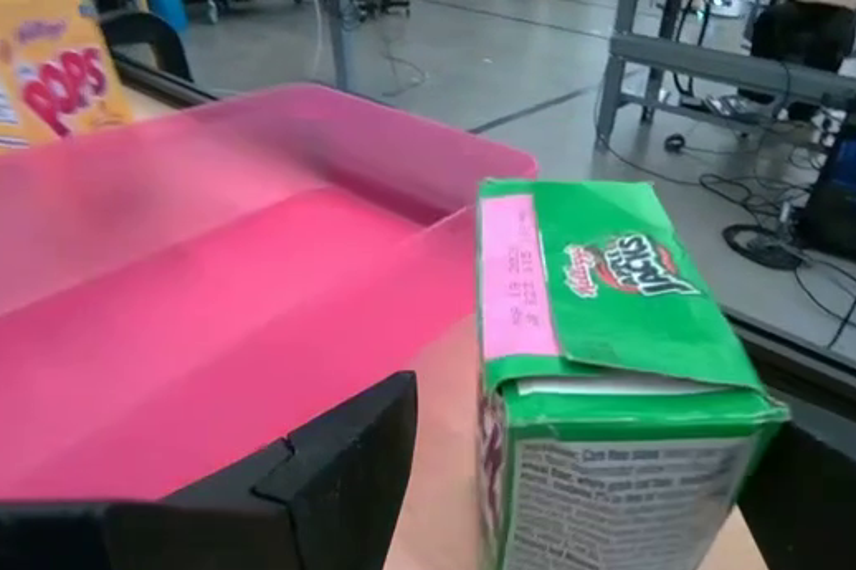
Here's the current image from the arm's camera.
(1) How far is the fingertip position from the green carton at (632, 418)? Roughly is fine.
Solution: Roughly 35 mm
